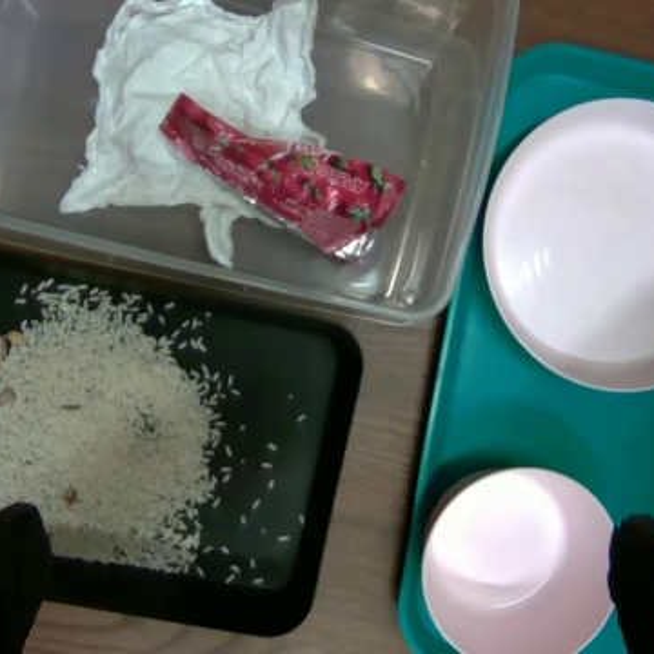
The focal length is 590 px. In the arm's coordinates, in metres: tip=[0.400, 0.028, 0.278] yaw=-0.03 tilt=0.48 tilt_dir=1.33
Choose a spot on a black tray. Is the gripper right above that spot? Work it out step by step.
Black tray: pixel (291, 356)
Where the gripper would land: (283, 387)
Error right in the picture ≈ 0.005 m
Error up in the picture ≈ 0.020 m
Picture right, in the arm's axes = (cos(yaw), sin(yaw)) = (cos(-0.03), sin(-0.03)) = (1.000, -0.030)
Picture up, in the arm's axes = (-sin(yaw), cos(yaw)) = (0.030, 1.000)
Move = error right × picture right + error up × picture up = 0.005 × (1.000, -0.030) + 0.020 × (0.030, 1.000) = (0.006, 0.020) m
Goal = tip + move = (0.400, 0.028) + (0.006, 0.020) = (0.406, 0.048) m
Length of the move = √(0.006² + 0.020²) = 0.021 m
Lined up (within 0.02 m)? 0.021 ≥ 0.02, so no
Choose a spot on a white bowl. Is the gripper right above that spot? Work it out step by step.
White bowl: pixel (624, 229)
Where the gripper would land: (283, 387)
Error right in the picture ≈ 0.224 m
Error up in the picture ≈ 0.106 m
Picture right, in the arm's axes = (cos(yaw), sin(yaw)) = (cos(-0.03), sin(-0.03)) = (1.000, -0.030)
Picture up, in the arm's axes = (-sin(yaw), cos(yaw)) = (0.030, 1.000)
Move = error right × picture right + error up × picture up = 0.224 × (1.000, -0.030) + 0.106 × (0.030, 1.000) = (0.227, 0.099) m
Goal = tip + move = (0.400, 0.028) + (0.227, 0.099) = (0.627, 0.127) m
Length of the move = √(0.227² + 0.099²) = 0.248 m
Lined up (within 0.02 m)? 0.248 ≥ 0.02, so no
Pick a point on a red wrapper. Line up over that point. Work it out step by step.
Red wrapper: pixel (327, 193)
Where the gripper would land: (283, 387)
Error right in the picture ≈ 0.023 m
Error up in the picture ≈ 0.115 m
Picture right, in the arm's axes = (cos(yaw), sin(yaw)) = (cos(-0.03), sin(-0.03)) = (1.000, -0.030)
Picture up, in the arm's axes = (-sin(yaw), cos(yaw)) = (0.030, 1.000)
Move = error right × picture right + error up × picture up = 0.023 × (1.000, -0.030) + 0.115 × (0.030, 1.000) = (0.026, 0.114) m
Goal = tip + move = (0.400, 0.028) + (0.026, 0.114) = (0.426, 0.142) m
Length of the move = √(0.026² + 0.114²) = 0.117 m
Lined up to begin with (within 0.02 m)? 0.117 ≥ 0.02, so no
